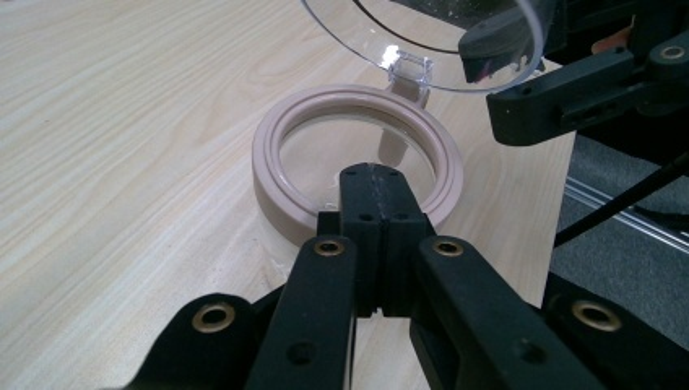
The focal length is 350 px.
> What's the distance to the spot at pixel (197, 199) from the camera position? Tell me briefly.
22.2 cm, roughly.
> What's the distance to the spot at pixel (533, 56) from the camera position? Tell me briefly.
11.8 cm, roughly.
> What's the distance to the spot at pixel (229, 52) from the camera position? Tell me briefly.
31.6 cm, roughly.
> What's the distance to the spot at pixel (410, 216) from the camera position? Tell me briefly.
8.4 cm, roughly.
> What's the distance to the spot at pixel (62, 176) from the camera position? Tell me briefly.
21.9 cm, roughly.
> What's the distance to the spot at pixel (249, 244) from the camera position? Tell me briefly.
20.8 cm, roughly.
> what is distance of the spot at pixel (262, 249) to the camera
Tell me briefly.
About 20.7 cm.
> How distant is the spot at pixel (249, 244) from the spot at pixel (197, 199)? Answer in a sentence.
It comes to 4.7 cm.
